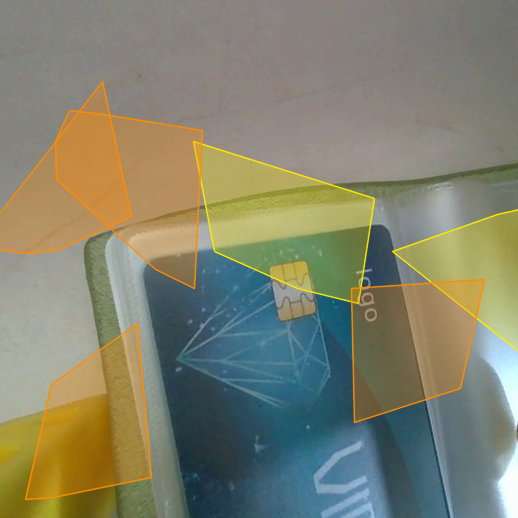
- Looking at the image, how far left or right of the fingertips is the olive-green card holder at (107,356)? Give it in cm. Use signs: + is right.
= -4.4
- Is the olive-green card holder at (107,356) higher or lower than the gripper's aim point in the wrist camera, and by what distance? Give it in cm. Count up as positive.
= 1.7
